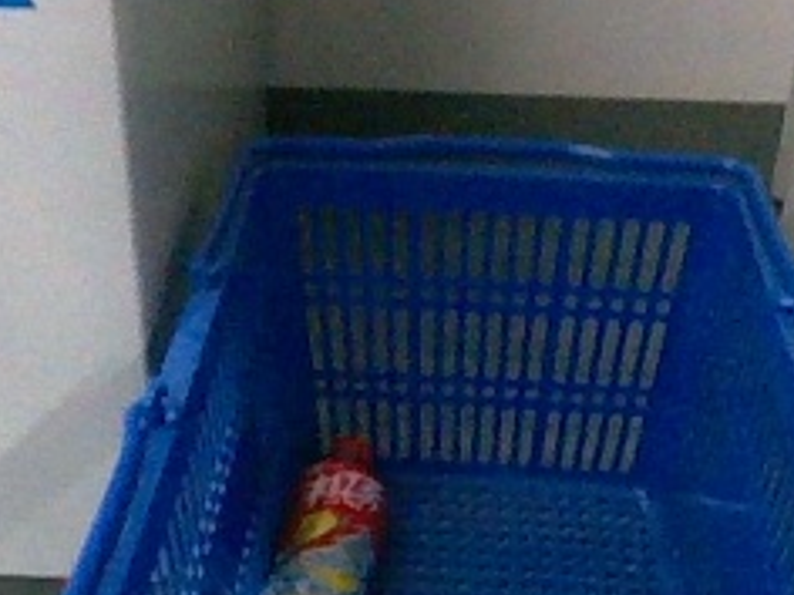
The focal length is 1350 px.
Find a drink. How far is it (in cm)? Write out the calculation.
Pixel: (324, 559)
Edge pixels: (284, 547), (370, 576)
Size in the image = sqrt((370 - 284)^2 + (576 - 547)^2) = 91 px
True size ≈ 5.5 cm
Depth = focal length * true size / size in the image = 1350 * 5.5 / 91 = 81.6 cm
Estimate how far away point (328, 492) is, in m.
0.858
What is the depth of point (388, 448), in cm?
94.3
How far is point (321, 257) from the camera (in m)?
0.880
